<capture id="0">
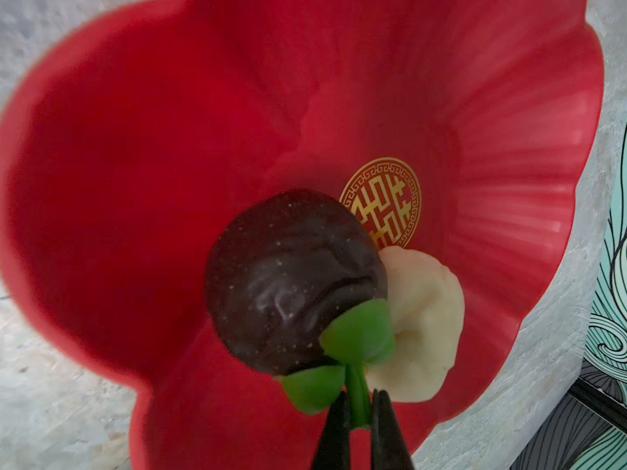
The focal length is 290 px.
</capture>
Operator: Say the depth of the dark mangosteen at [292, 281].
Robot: Approximately 3.1 inches.
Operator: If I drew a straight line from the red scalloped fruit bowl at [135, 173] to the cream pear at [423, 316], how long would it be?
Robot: Approximately 4.0 inches.
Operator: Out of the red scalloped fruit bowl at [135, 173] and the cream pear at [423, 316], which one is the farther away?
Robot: The cream pear.
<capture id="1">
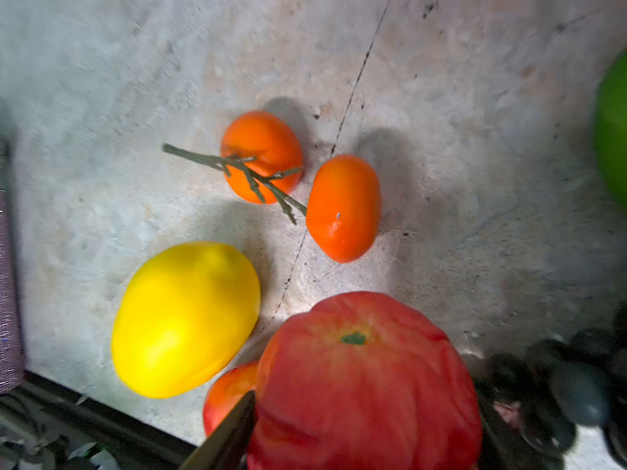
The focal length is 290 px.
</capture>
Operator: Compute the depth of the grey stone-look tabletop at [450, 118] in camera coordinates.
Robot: Approximately 4.9 inches.
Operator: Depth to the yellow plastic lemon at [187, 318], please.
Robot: Approximately 5.5 inches.
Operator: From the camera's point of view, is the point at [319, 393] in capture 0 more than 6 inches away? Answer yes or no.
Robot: No.
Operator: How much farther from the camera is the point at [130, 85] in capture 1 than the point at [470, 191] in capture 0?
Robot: 1.9 inches.
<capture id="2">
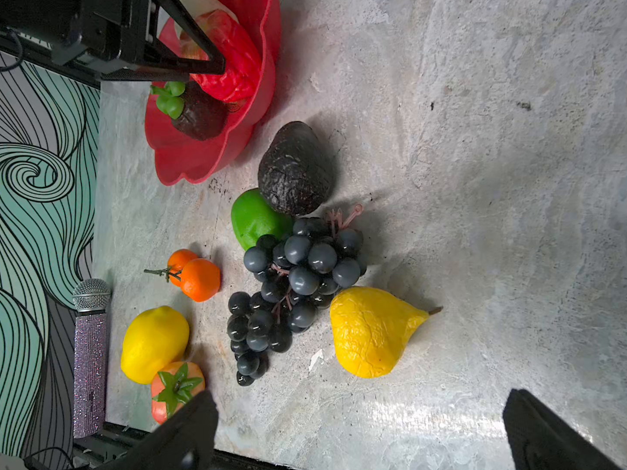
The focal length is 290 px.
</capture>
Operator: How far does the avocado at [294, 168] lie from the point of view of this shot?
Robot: Approximately 8.5 inches.
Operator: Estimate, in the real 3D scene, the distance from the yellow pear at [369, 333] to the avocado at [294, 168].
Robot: Approximately 4.7 inches.
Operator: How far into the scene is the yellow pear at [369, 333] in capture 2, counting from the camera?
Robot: Approximately 6.4 inches.
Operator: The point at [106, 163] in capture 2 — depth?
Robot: Approximately 27.9 inches.
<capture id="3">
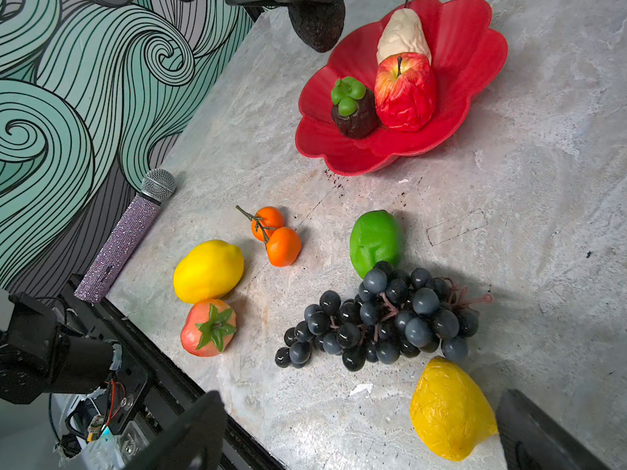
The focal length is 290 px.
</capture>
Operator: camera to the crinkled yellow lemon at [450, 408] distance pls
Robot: Approximately 6.4 inches.
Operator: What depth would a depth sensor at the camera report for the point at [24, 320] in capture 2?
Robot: Approximately 25.9 inches.
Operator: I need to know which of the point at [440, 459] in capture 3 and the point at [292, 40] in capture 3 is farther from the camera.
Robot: The point at [292, 40] in capture 3.
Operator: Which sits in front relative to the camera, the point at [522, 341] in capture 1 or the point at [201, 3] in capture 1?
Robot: The point at [522, 341] in capture 1.
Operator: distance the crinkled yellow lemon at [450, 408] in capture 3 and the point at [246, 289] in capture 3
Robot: Approximately 10.9 inches.
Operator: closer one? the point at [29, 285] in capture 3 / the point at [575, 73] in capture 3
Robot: The point at [575, 73] in capture 3.
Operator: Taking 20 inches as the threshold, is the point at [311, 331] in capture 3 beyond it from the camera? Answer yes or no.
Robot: No.
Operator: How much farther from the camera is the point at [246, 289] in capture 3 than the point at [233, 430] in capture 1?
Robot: 12.1 inches.
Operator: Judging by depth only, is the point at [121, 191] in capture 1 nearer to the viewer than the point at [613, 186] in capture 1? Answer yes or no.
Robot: No.
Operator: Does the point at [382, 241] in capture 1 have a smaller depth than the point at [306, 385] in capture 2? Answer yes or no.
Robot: Yes.
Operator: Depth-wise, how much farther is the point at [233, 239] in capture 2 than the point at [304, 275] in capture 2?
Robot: Approximately 6.5 inches.
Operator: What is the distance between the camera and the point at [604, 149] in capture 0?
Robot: Approximately 10.4 inches.
